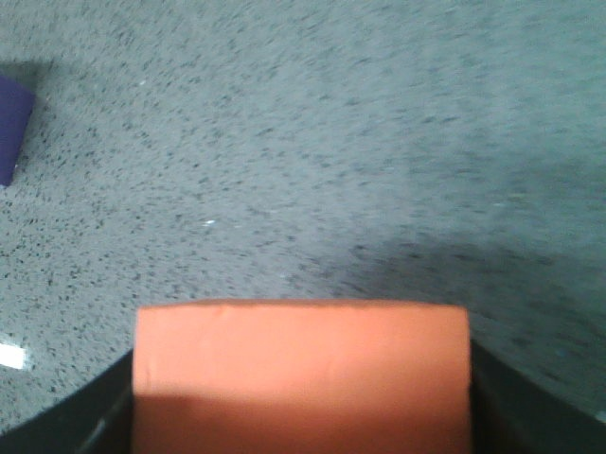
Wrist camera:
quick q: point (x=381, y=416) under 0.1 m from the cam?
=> yes
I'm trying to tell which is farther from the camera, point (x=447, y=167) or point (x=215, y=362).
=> point (x=447, y=167)
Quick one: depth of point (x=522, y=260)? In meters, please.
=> 0.192 m
